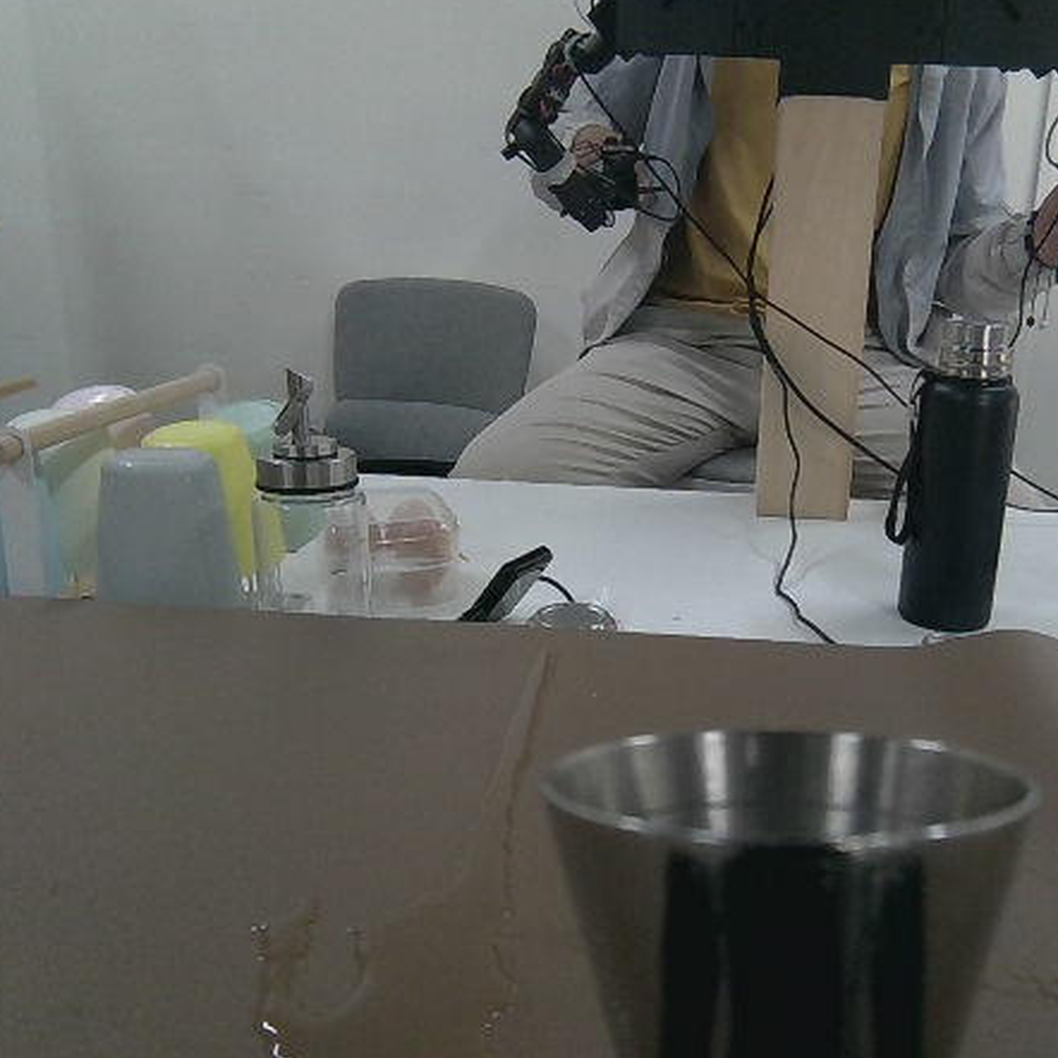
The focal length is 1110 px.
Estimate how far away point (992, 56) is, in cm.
101.6
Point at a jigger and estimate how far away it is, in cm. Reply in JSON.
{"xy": [786, 896], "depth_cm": 18.3}
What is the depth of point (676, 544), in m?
1.018
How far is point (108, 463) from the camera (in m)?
0.574
